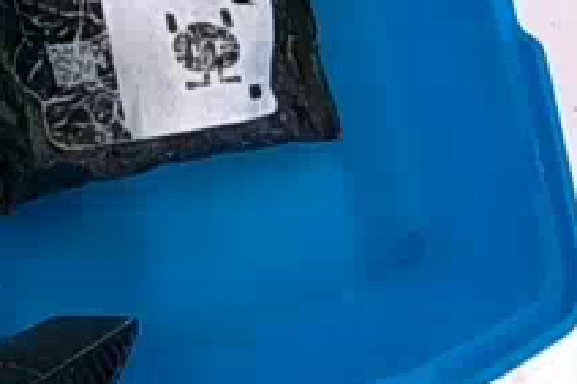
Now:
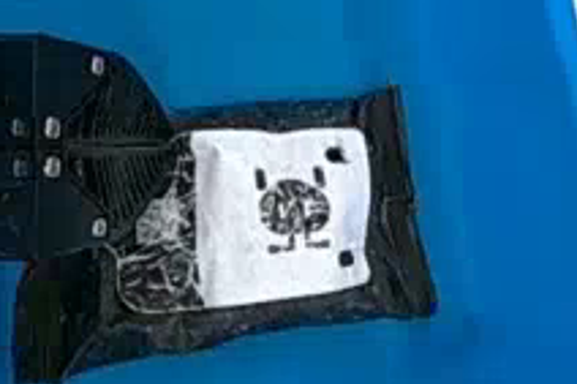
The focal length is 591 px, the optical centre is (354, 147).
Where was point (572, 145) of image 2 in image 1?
[498, 69]
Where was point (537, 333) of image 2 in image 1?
[473, 237]
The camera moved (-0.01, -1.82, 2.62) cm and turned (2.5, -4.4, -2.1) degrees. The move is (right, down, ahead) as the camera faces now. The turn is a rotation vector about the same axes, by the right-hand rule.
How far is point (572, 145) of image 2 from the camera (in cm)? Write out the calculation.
In image 1: (498, 69)
Lens distortion: small
Corrected for the turn = (498, 69) rotated by (-2.5, 4.4, 2.1) degrees = (549, 100)
Parallax in y = 100 - 145 = -45 px
Pixels from centre = 100 - 147 = -47 px
Depth = (focal length * move down - pixels from centre * move ahead) / parallax = (591 * (-1.82) - (-47) * 2.62) / (-45) = (-1075.62 - (-123.14)) / (-45) = -952.48 / (-45) = 21.2 cm
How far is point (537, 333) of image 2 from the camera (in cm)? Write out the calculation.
In image 1: (473, 237)
Lens distortion: small
Corrected for the turn = (473, 237) rotated by (-2.5, 4.4, 2.1) degrees = (518, 271)
Parallax in y = 271 - 333 = -62 px
Pixels from centre = 271 - 147 = 124 px
Depth = (focal length * move down - pixels from centre * move ahead) / parallax = (591 * (-1.82) - 124 * 2.62) / (-62) = (-1075.62 - 324.88) / (-62) = -1400.5 / (-62) = 22.6 cm
